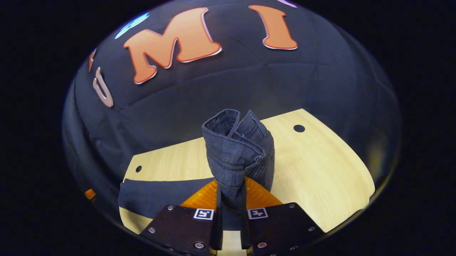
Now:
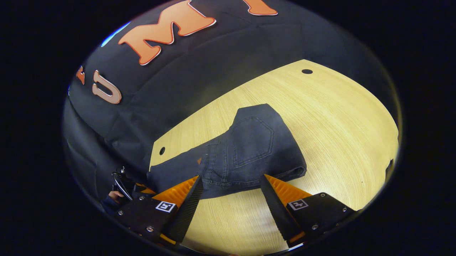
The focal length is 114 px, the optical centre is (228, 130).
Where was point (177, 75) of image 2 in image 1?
[167, 105]
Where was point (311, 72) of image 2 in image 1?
[303, 129]
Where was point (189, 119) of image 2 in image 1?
[169, 147]
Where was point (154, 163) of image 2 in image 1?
[129, 176]
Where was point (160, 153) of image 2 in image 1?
[136, 170]
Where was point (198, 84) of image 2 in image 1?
[185, 119]
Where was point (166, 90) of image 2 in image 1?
[153, 116]
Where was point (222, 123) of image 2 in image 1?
[196, 168]
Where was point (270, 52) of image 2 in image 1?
[268, 100]
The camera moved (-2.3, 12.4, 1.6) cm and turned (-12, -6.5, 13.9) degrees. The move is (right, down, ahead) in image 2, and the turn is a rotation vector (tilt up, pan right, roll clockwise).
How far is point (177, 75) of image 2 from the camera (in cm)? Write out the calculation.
Same point in image 1: (167, 105)
Lens distortion: too large to triangulate
Depth by eye ≈ 40.8 cm
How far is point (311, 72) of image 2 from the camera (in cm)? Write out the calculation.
Same point in image 1: (303, 129)
Lens distortion: too large to triangulate
Depth by eye ≈ 34.8 cm
